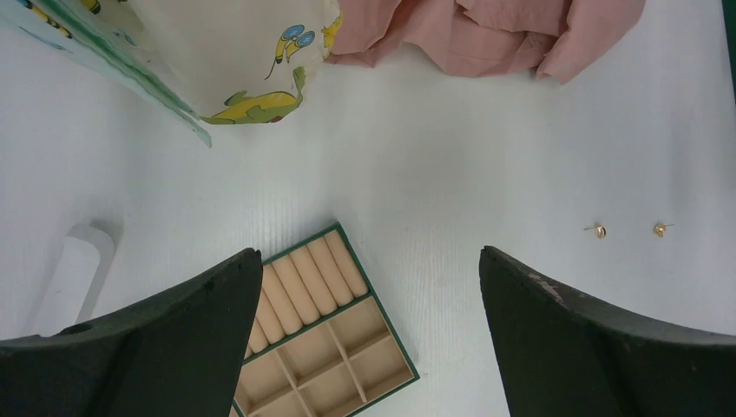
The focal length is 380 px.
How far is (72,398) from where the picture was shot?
0.056 metres

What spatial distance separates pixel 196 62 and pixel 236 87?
2.2cm

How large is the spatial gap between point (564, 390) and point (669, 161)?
403 mm

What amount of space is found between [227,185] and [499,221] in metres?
0.254

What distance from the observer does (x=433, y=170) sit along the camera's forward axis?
35.3cm

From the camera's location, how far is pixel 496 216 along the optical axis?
0.360 m

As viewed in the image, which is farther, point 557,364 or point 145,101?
point 145,101

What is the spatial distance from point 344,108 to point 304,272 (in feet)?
0.502

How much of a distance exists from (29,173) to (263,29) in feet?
0.983

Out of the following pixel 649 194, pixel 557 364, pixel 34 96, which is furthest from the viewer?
pixel 649 194

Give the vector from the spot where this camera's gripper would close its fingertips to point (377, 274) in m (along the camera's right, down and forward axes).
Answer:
(0.006, 0.042, 0.198)

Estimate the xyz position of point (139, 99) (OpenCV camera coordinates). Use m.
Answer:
(-0.205, -0.096, 0.325)

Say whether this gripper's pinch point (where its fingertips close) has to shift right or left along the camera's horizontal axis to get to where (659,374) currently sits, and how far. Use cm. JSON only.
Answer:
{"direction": "right", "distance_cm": 4.4}

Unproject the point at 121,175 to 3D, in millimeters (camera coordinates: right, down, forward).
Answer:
(-220, -29, 325)

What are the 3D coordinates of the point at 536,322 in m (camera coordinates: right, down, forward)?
(0.042, 0.029, 0.096)

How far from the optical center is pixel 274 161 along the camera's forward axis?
0.339 meters

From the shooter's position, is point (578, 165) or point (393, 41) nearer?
point (393, 41)

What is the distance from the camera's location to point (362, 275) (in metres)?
0.328

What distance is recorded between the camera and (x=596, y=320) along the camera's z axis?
0.078 meters

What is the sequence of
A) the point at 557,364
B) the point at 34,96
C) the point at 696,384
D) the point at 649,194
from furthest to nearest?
the point at 649,194
the point at 34,96
the point at 557,364
the point at 696,384

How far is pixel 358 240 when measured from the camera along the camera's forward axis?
1.135 ft

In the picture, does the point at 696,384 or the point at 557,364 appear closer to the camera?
the point at 696,384

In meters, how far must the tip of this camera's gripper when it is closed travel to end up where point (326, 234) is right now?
0.181

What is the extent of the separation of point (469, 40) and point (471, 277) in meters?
0.221

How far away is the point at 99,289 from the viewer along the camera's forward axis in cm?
31.9

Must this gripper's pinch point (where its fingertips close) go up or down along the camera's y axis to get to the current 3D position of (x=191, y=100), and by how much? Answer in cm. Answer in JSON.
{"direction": "up", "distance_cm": 6.5}

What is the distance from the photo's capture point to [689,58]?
381 mm
